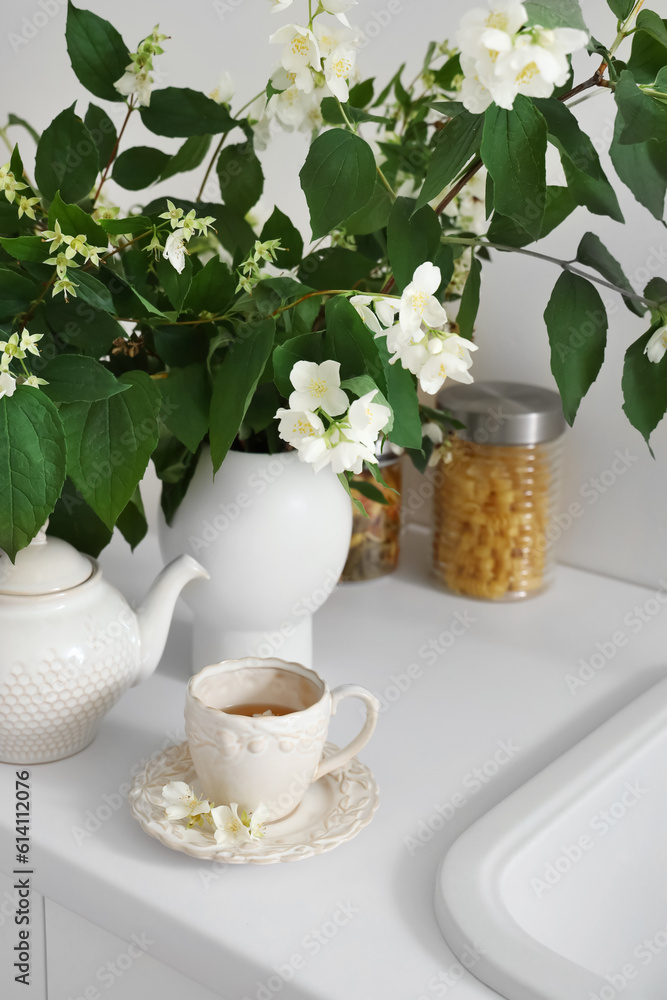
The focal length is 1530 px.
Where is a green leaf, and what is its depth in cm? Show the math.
Pixel: (112, 443)
Endpoints: (96, 513), (136, 371)
Size in pixels = √((136 − 96)² + (513 − 371)²) = 148 px
True size ≈ 8.9 cm
Distance = focal length × true size / size in pixels = 1530 × 8.9 / 148 = 92.0 cm
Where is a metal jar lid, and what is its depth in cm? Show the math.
Pixel: (504, 412)
Endpoints: (438, 403), (564, 420)
Size in pixels = √((564 − 438)² + (420 − 403)²) = 127 px
True size ≈ 10.1 cm
Distance = focal length × true size / size in pixels = 1530 × 10.1 / 127 = 121.7 cm
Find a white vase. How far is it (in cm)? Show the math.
Pixel: (259, 553)
Endpoints: (245, 655), (275, 455)
Size in pixels = √((275 − 245)² + (655 − 455)²) = 202 px
True size ≈ 13.6 cm
Distance = focal length × true size / size in pixels = 1530 × 13.6 / 202 = 103.0 cm
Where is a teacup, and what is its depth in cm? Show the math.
Pixel: (265, 737)
Endpoints: (187, 739), (375, 719)
Size in pixels = √((375 − 187)² + (739 − 719)²) = 189 px
True size ≈ 11.2 cm
Distance = focal length × true size / size in pixels = 1530 × 11.2 / 189 = 90.7 cm
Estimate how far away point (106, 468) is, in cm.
92.1
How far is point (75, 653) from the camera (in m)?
0.956
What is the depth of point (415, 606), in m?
1.258
